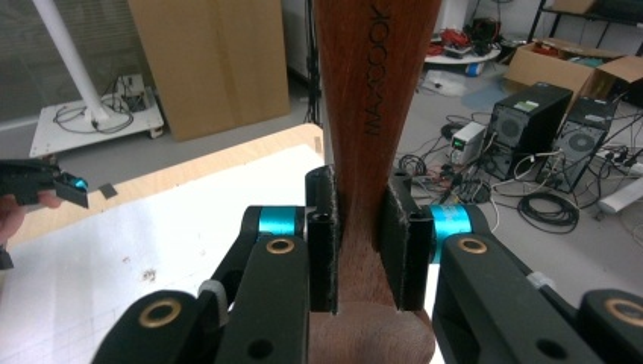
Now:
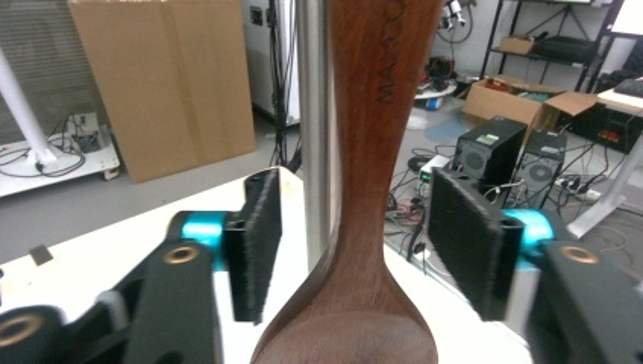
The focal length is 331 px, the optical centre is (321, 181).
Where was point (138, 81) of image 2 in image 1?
[180, 43]
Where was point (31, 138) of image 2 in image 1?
[86, 97]
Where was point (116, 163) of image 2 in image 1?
[160, 122]
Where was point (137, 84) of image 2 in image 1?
[178, 46]
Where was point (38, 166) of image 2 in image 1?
[94, 123]
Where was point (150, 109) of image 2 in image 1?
[191, 71]
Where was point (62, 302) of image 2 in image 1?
[130, 226]
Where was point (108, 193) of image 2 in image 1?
[154, 150]
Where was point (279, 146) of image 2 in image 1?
[312, 108]
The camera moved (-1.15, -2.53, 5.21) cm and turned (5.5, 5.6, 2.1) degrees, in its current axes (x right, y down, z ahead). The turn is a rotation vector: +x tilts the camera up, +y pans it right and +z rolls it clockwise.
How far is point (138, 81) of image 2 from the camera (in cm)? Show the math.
Same point in image 1: (180, 43)
Lens distortion: small
Without the rotation = (180, 43) rotated by (-5.5, -5.6, -2.1) degrees = (141, 79)
Disparity in x = 141 - 138 = 3 px, too small to triangulate
Depth by eye ≈ 157.0 cm
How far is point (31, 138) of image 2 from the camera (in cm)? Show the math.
Same point in image 1: (86, 97)
Lens distortion: small
Without the rotation = (86, 97) rotated by (-5.5, -5.6, -2.1) degrees = (36, 135)
Disparity in x = 36 - 31 = 5 px, too small to triangulate
Depth by eye ≈ 171.3 cm
